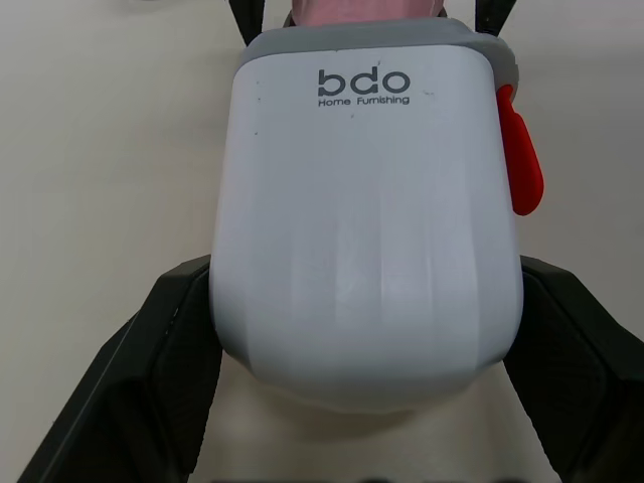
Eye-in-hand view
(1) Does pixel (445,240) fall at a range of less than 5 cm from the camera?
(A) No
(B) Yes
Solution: (A) No
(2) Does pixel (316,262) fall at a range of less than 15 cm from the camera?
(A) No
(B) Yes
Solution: (B) Yes
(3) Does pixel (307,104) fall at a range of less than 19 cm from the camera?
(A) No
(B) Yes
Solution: (B) Yes
